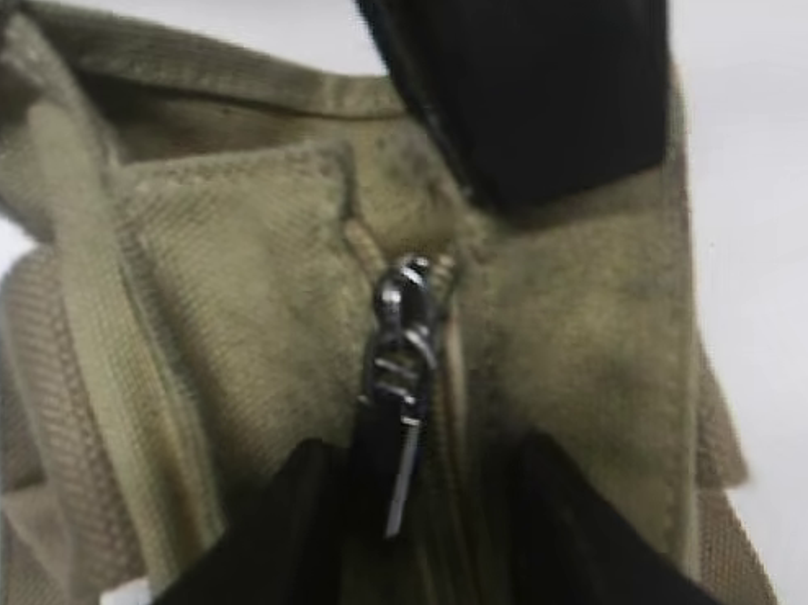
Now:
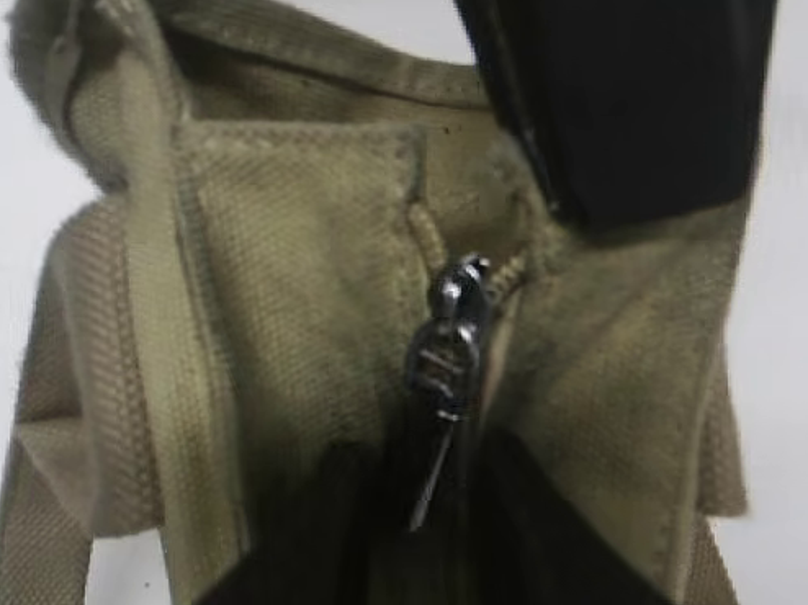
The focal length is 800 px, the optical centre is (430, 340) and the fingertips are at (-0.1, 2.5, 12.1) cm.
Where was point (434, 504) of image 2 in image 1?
[412, 509]
